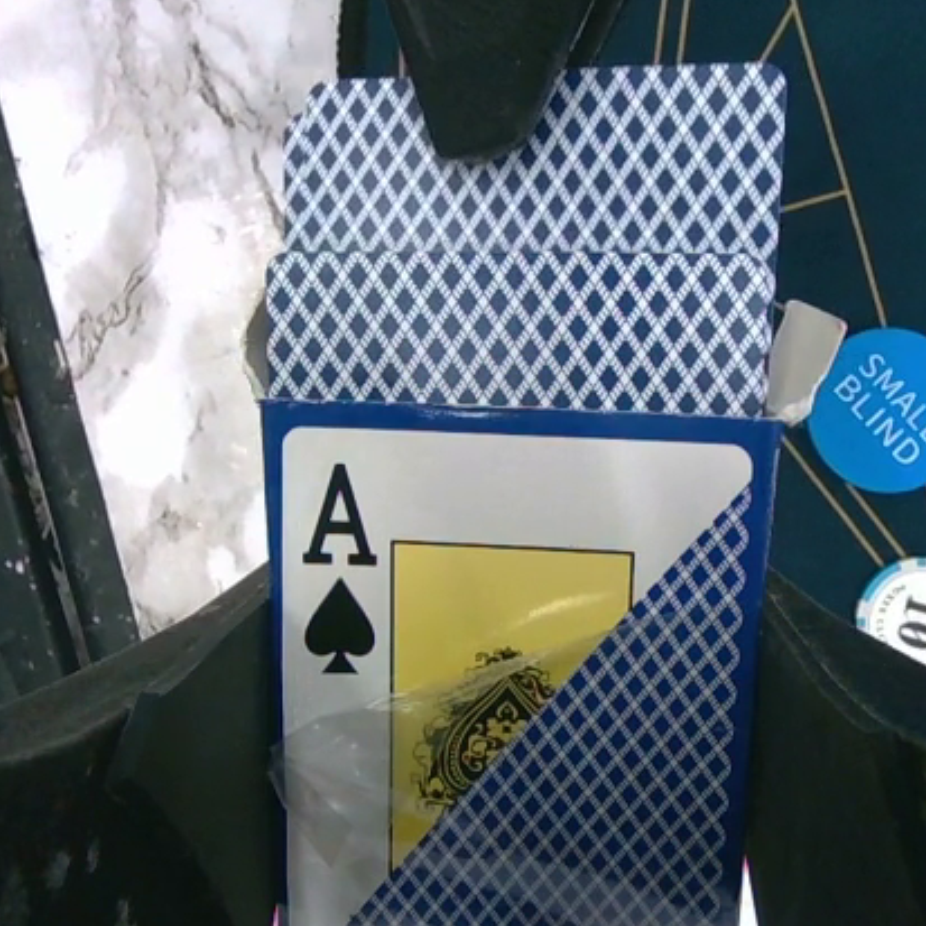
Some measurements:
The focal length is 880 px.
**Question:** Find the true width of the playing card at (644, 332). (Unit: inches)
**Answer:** 0.8 in

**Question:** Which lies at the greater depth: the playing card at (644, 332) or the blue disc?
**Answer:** The blue disc

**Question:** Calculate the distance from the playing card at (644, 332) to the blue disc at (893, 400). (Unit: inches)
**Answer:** 7.2 in

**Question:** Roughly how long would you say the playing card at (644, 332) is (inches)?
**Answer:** 2.4 in

